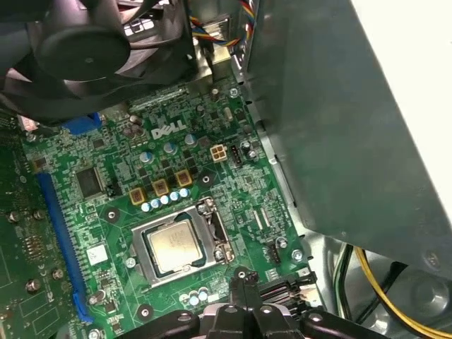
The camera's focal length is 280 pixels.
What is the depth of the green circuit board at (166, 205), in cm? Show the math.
Actual size ≈ 15.7 cm
Opposite edges: (72, 238), (271, 170)
Size in pixels = √((271 − 72)² + (238 − 170)²) = 210 px
Distance = focal length × actual size ÷ size in pixels = 280 × 15.7 ÷ 210 = 20.9 cm
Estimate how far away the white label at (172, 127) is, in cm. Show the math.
Actual size ≈ 2.5 cm
Opposite edges: (152, 135), (183, 124)
Size in pixels = √((183 − 152)² + (135 − 124)²) = 33 px
Distance = focal length × actual size ÷ size in pixels = 280 × 2.5 ÷ 33 = 21.2 cm
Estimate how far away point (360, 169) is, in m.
0.103
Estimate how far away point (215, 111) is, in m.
0.216
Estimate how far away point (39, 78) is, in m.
0.133
